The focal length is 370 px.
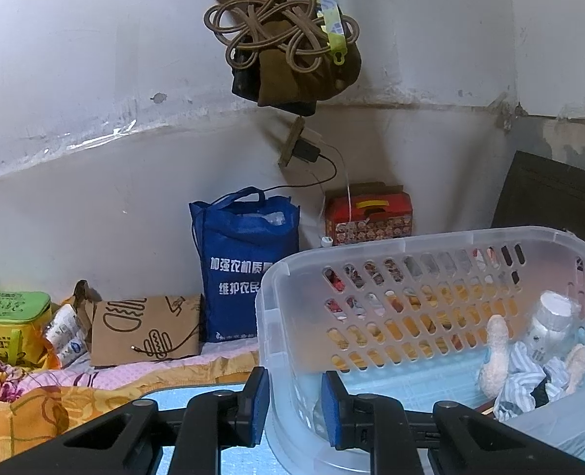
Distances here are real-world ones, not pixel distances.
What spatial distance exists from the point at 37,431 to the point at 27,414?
53mm

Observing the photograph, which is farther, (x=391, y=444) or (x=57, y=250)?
(x=57, y=250)

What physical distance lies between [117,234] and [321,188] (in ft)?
1.892

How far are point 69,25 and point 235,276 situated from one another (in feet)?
2.657

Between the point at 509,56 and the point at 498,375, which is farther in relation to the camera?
the point at 509,56

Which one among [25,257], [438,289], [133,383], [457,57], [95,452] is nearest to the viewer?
[95,452]

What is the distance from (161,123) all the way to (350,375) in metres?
0.801

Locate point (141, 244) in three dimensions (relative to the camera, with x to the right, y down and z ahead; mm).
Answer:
(-404, 8, 922)

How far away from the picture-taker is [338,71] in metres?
0.710

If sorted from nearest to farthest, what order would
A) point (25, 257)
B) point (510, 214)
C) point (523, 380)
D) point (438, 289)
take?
point (523, 380) < point (438, 289) < point (25, 257) < point (510, 214)

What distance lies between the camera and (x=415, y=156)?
42.82 inches

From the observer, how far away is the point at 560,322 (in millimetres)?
217

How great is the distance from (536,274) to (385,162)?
0.820 m

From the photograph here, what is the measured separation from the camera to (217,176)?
3.064ft

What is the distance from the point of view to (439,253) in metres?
0.283

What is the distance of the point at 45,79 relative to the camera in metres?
0.714

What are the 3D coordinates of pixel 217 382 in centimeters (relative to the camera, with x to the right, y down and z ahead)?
(-15.7, 29.8, 70.0)

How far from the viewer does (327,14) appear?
62.0 centimetres

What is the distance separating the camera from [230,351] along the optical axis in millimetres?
847

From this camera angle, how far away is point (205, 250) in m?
0.874

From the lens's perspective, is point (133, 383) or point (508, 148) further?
point (508, 148)

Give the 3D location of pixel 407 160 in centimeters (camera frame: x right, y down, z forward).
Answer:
(35.6, -25.0, 108.4)

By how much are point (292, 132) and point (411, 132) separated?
0.389m
